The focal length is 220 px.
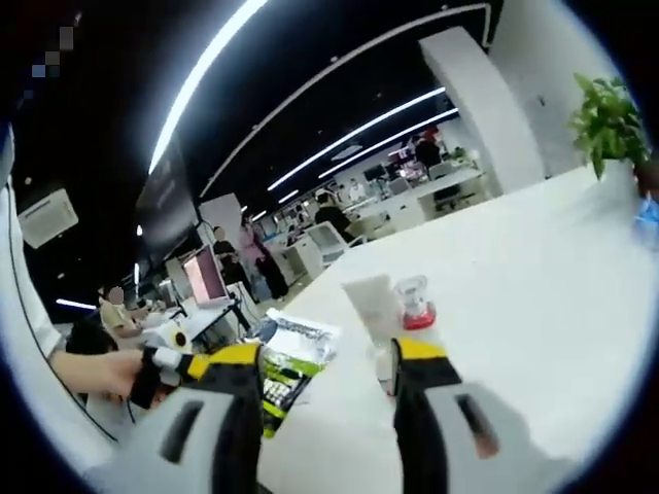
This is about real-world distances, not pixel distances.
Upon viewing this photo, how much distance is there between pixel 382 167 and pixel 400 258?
170.49 inches

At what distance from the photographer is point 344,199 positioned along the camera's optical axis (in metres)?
4.932

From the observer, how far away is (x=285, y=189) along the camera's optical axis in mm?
4901

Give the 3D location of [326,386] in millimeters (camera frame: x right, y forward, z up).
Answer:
(-1, 328, -252)

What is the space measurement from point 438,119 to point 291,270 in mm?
4911

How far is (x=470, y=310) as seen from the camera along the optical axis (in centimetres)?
32.7

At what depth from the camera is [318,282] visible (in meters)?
0.961

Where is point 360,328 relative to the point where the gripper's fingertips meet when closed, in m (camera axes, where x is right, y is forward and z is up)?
(0.065, 0.341, -0.136)

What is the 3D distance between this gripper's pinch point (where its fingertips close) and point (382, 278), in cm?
11.6

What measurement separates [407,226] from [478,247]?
190.1 centimetres

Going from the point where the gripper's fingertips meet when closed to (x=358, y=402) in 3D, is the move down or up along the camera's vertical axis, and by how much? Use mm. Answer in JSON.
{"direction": "down", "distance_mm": 184}

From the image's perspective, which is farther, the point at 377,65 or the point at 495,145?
the point at 377,65

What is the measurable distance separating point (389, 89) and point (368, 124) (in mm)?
1062

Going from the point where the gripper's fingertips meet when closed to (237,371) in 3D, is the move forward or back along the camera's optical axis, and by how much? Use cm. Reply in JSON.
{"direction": "back", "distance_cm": 5.1}

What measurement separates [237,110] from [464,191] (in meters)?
3.348

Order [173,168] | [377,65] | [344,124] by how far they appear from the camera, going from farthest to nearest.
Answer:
[344,124] > [377,65] > [173,168]

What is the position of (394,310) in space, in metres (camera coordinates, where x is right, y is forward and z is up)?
(0.077, 0.230, -0.073)

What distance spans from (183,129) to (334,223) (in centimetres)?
233.2

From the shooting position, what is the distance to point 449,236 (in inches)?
27.94

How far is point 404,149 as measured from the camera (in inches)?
169.87

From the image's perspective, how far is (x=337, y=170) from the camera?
484.0 centimetres

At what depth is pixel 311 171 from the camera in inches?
189.24

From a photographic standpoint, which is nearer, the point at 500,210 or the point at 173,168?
the point at 173,168

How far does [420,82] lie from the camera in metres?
2.894

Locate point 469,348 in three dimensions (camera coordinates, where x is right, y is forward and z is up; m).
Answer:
(0.217, 0.252, -0.158)

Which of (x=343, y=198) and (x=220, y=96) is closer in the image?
(x=220, y=96)

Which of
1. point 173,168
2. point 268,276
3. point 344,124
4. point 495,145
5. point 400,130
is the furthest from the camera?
point 400,130
